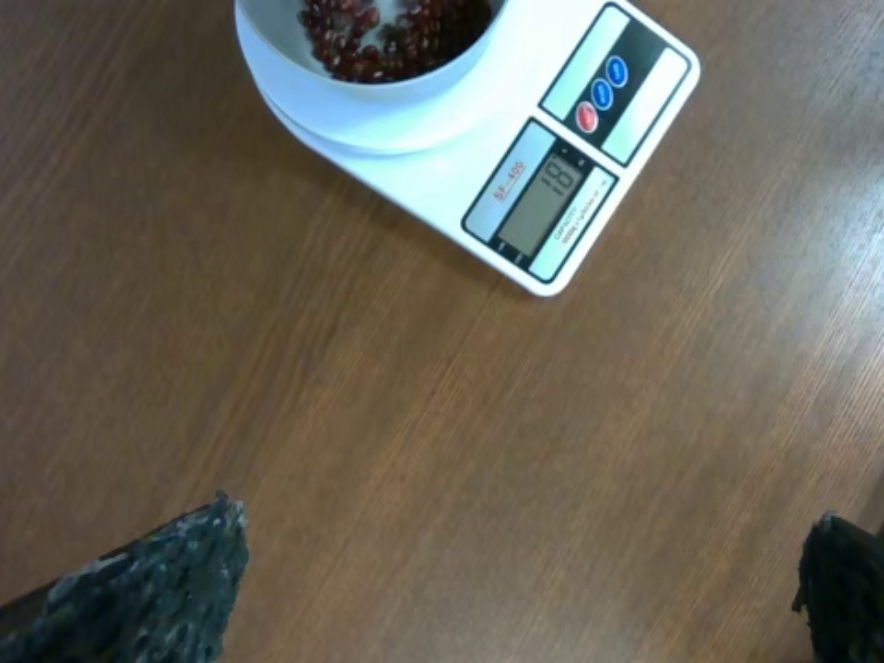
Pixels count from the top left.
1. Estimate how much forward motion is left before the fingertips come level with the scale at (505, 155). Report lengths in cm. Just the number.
24.2
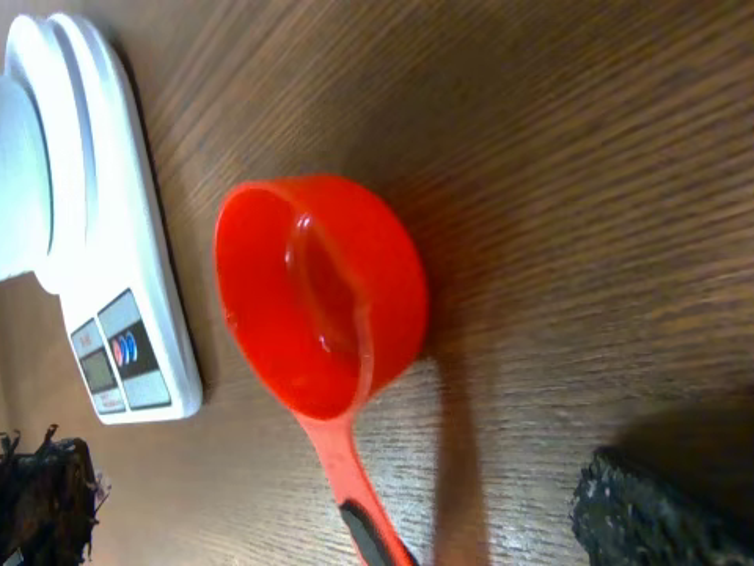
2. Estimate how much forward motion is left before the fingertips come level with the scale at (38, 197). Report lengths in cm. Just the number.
16.0
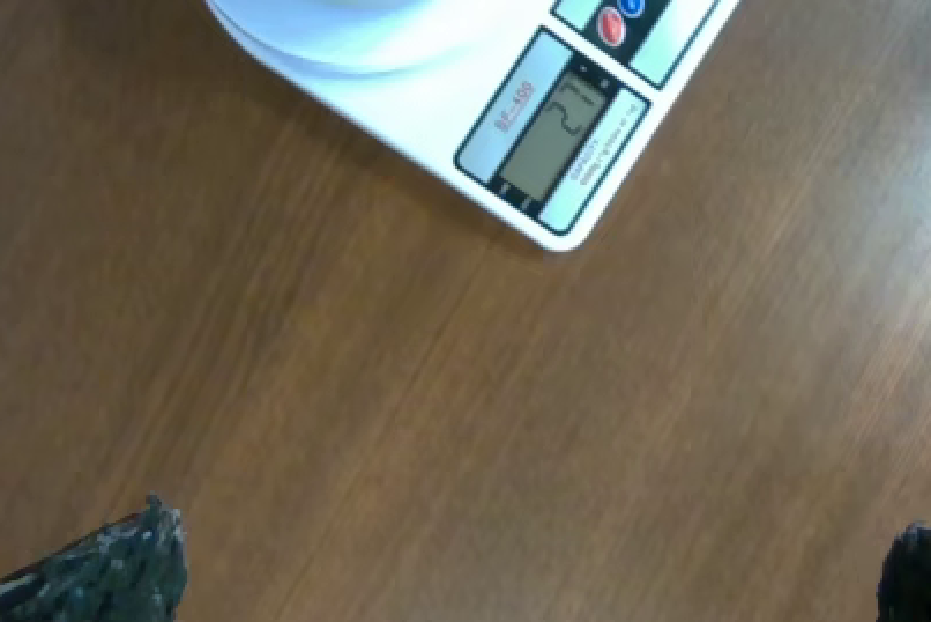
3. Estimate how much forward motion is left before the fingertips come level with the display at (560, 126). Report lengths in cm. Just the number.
23.6
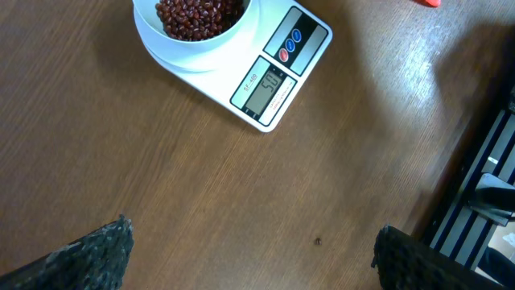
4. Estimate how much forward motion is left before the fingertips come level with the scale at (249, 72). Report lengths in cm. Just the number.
24.5
